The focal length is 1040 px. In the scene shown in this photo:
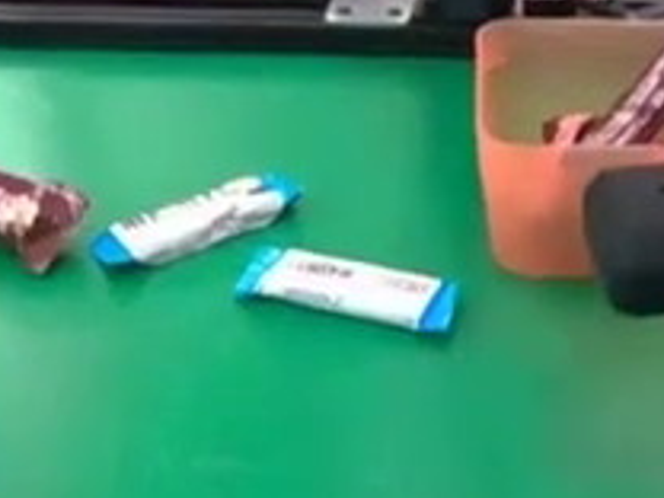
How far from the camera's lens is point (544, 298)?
430 mm

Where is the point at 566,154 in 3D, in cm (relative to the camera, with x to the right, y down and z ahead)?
(9.4, -3.7, 41.0)

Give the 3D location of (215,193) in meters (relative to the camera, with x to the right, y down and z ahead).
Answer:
(-0.051, -0.024, 0.501)

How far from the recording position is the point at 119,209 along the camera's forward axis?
518mm

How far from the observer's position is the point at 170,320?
44.1 centimetres

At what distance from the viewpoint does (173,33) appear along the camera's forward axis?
0.661 metres

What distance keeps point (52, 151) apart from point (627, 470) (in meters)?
0.350

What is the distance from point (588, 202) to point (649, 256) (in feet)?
0.123

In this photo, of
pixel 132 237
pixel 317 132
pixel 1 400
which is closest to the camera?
pixel 1 400

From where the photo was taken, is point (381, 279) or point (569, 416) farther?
point (381, 279)

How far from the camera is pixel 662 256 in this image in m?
0.293

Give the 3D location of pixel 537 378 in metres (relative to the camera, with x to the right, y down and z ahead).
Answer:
(0.079, 0.049, 0.389)

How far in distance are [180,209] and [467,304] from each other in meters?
0.141

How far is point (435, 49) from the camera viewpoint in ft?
2.065

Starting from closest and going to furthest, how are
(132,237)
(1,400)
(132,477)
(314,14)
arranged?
(132,477) < (1,400) < (132,237) < (314,14)

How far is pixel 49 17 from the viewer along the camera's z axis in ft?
2.229

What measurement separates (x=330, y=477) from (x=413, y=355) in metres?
0.070

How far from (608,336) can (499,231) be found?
70 millimetres

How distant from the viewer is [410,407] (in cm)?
38.3

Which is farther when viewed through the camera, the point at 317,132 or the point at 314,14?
the point at 314,14

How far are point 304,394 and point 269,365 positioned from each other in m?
0.022

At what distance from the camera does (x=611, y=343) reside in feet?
1.317

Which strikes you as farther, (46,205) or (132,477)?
(46,205)
